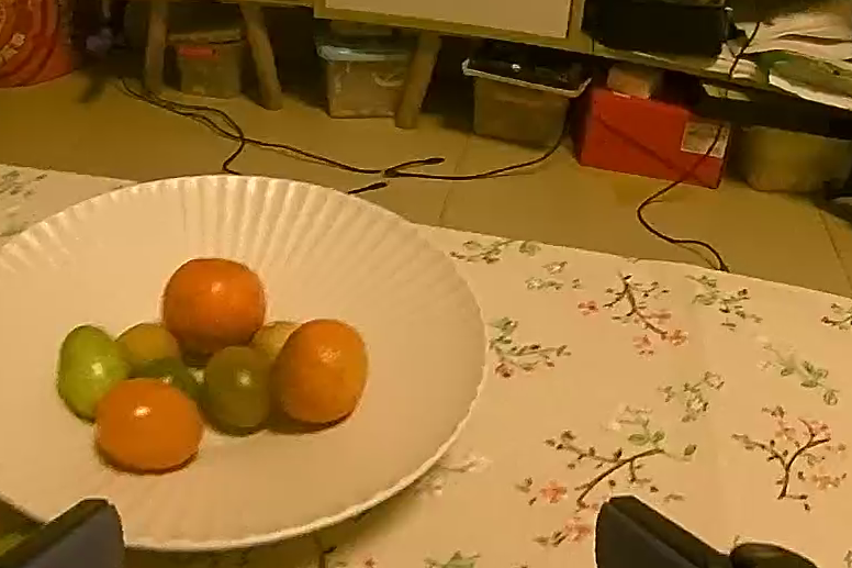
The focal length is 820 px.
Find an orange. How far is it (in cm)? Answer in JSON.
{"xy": [320, 368], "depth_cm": 28.3}
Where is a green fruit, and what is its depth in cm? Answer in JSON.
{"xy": [93, 363], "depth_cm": 28.7}
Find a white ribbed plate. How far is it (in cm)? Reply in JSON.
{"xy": [325, 254], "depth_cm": 36.3}
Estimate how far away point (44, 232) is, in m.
0.344
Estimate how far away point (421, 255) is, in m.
0.348
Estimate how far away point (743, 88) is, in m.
1.073
